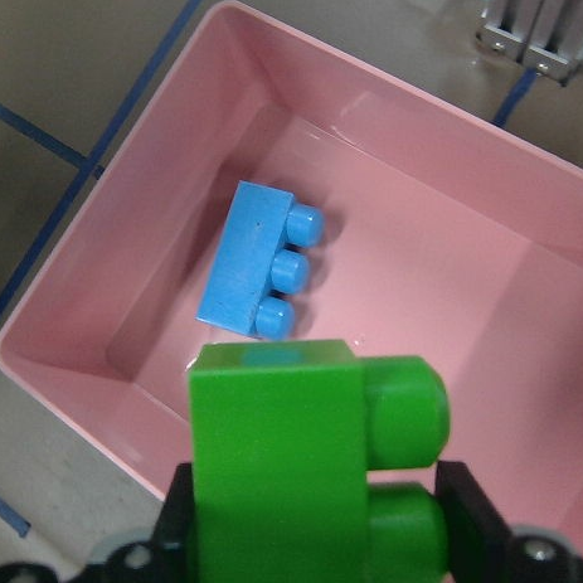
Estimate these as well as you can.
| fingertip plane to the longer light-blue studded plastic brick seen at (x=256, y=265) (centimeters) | 21 |
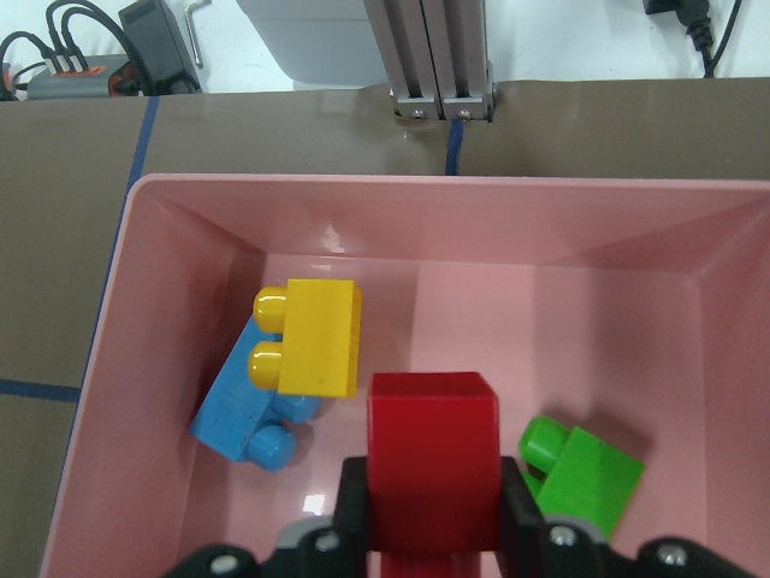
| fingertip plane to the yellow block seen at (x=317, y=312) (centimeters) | 15 |
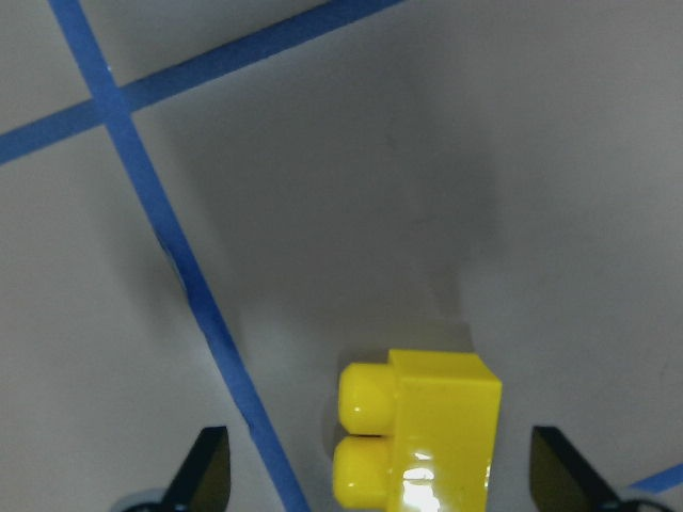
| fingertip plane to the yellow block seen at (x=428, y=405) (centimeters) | 1 |
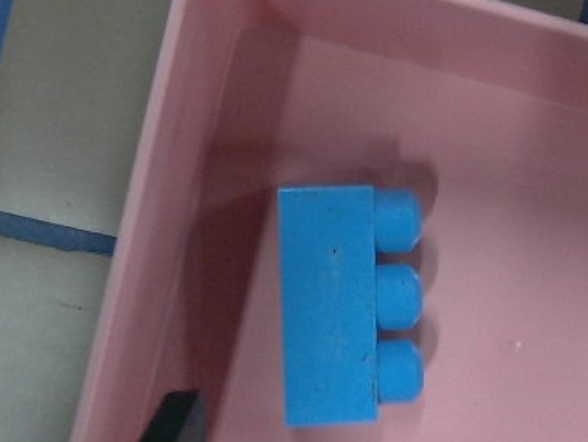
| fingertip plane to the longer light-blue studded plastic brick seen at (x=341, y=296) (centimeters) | 12 |
